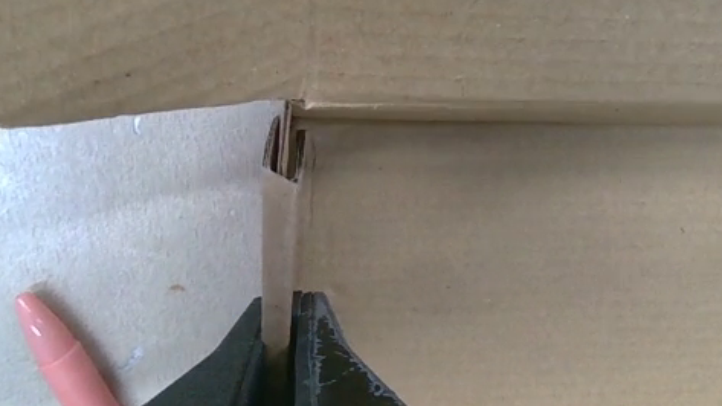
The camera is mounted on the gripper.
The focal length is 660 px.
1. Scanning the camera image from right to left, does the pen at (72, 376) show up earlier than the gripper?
No
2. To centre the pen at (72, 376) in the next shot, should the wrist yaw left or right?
Left
